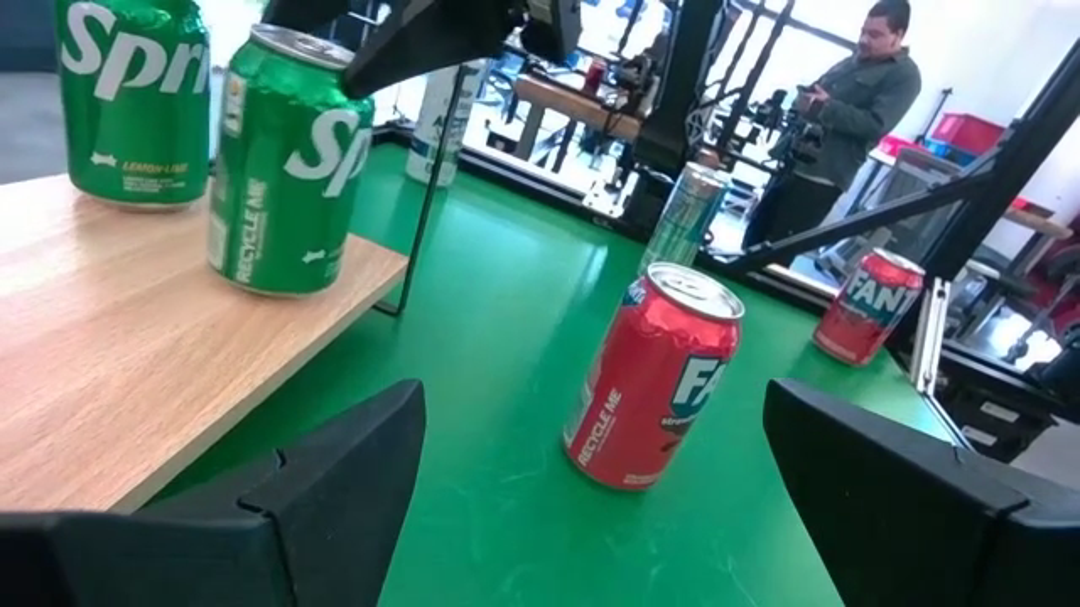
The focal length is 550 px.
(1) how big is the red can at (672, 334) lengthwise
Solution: That's around 135 mm.
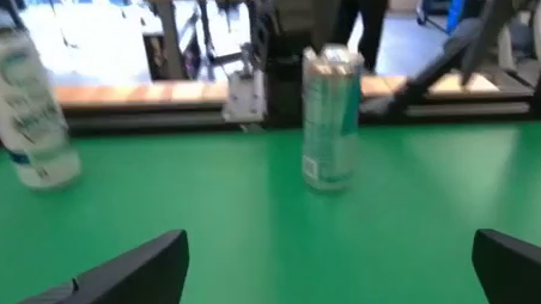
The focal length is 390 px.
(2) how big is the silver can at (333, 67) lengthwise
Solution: That's around 143 mm.
